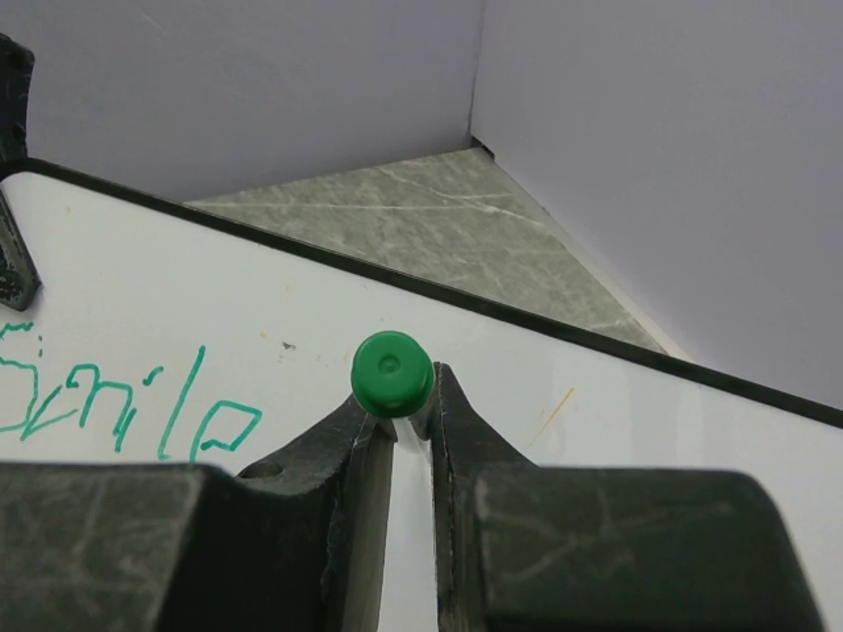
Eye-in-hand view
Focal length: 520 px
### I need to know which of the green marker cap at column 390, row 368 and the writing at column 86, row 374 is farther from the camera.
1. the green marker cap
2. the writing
2

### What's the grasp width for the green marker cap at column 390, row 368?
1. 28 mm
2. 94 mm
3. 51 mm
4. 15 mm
4

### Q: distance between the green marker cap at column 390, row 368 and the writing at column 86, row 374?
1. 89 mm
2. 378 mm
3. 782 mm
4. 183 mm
4

